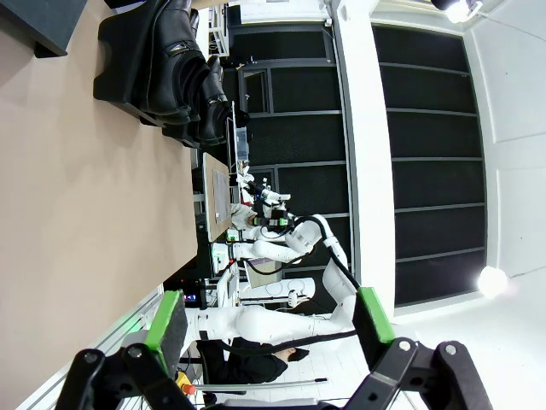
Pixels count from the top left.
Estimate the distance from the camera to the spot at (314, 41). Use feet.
I'd estimate 15.5 ft.
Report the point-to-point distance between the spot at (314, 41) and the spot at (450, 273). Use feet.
They're about 15.3 ft apart.
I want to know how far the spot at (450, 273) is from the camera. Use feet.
The depth is 15.4 ft.
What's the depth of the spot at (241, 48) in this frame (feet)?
Maybe 15.5 ft.
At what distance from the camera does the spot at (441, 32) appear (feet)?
It's about 14.3 ft away.
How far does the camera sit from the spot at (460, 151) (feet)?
Roughly 14.9 ft from the viewpoint.
